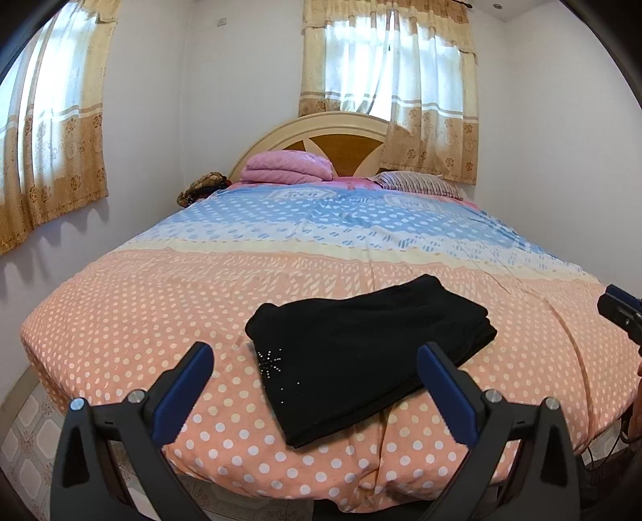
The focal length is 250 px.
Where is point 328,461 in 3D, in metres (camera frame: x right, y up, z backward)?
(0.013, -0.160, -0.165)

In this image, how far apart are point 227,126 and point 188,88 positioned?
62.1 cm

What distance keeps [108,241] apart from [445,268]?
5.664 feet

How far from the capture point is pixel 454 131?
149.9 cm

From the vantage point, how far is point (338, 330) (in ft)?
0.849

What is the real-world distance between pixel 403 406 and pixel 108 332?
1.310 feet

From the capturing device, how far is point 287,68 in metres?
1.467

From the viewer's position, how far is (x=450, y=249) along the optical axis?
0.582 m

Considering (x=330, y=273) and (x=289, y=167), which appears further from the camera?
(x=289, y=167)

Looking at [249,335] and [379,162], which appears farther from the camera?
[379,162]

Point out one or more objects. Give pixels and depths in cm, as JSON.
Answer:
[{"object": "black pants", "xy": [361, 345], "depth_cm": 23.9}, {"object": "bed", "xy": [120, 305], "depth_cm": 32.3}]

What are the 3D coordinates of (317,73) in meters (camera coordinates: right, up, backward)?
(0.038, 1.554, -1.441)

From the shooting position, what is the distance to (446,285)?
408mm

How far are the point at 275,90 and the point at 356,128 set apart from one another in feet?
2.429

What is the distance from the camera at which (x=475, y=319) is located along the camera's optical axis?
0.255 m

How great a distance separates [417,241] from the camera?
604 mm

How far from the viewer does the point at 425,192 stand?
4.767ft

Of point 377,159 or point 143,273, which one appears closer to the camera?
point 143,273
